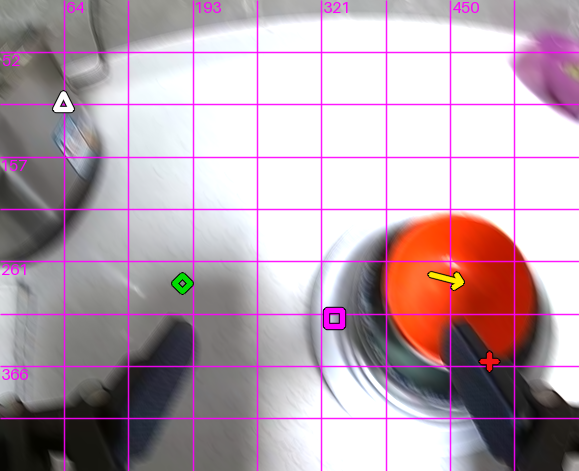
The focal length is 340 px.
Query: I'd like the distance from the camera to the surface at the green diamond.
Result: The z-distance from the camera to the surface at the green diamond is 11.8 inches.
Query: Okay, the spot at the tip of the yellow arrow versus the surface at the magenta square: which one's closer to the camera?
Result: Between the surface at the magenta square and the spot at the tip of the yellow arrow, the nearer to the camera turns out to be the spot at the tip of the yellow arrow.
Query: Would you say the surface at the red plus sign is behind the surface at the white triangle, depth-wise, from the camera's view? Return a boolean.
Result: False
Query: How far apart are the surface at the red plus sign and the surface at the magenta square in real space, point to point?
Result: Taking depth into account, the surface at the red plus sign and the surface at the magenta square are 7.4 inches apart.
